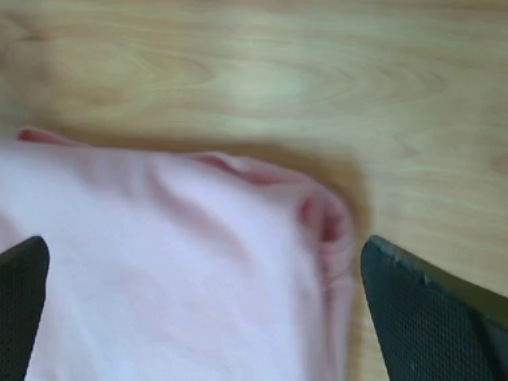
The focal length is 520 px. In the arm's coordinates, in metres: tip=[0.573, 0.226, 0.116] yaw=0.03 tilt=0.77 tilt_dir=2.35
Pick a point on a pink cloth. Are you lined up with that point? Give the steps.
Pink cloth: pixel (191, 357)
Going straight down, the gripper lands at: (317, 166)
Gap right in the picture ~ -0.051 m
Gap up in the picture ~ -0.104 m
Picture right, in the arm's axes = (cos(yaw), sin(yaw)) = (cos(0.03), sin(0.03)) = (1.000, 0.030)
Picture up, in the arm's axes = (-sin(yaw), cos(yaw)) = (-0.030, 1.000)
Move = gap right * picture right + gap up * picture up = -0.051 * (1.000, 0.030) + (-0.104) * (-0.030, 1.000) = (-0.048, -0.106) m
Goal = tip + move = (0.573, 0.226) + (-0.048, -0.106) = (0.525, 0.120) m
Length of the move = sqrt((-0.048)**2 + (-0.106)**2) = 0.116 m
Lined up (within 0.02 m)? 0.116 >= 0.02, so no
